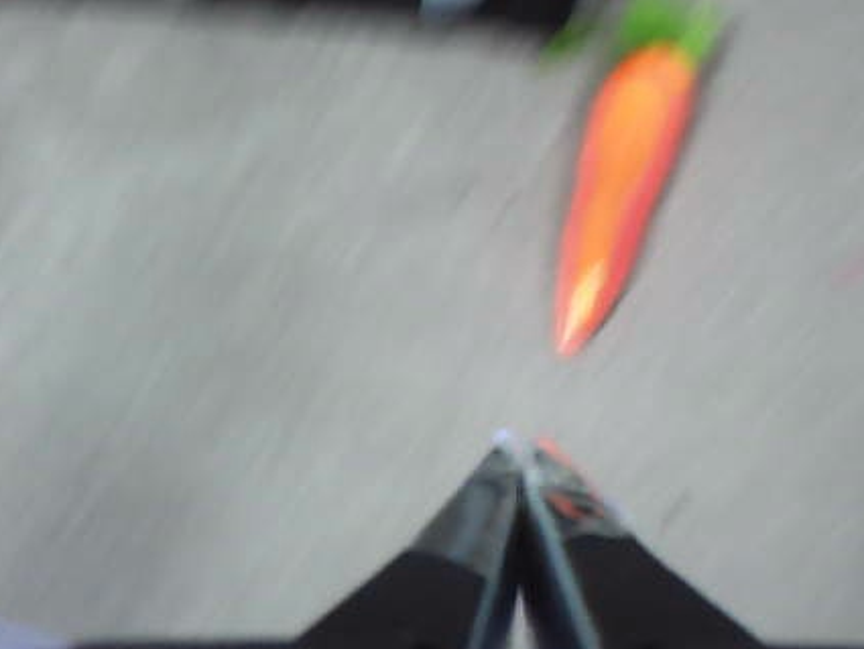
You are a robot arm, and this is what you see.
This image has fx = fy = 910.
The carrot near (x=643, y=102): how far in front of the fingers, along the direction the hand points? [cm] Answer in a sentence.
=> The along-axis distance from the fingertips to the carrot near (x=643, y=102) works out to 29.8 cm.
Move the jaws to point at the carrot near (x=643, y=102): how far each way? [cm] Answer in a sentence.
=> In its own frame, the gripper should go toward the carrot near (x=643, y=102) by 5.5 cm right and 0.1 cm up.
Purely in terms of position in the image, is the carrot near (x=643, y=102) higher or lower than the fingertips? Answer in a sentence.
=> In the image, the carrot near (x=643, y=102) appears higher than the fingertips.
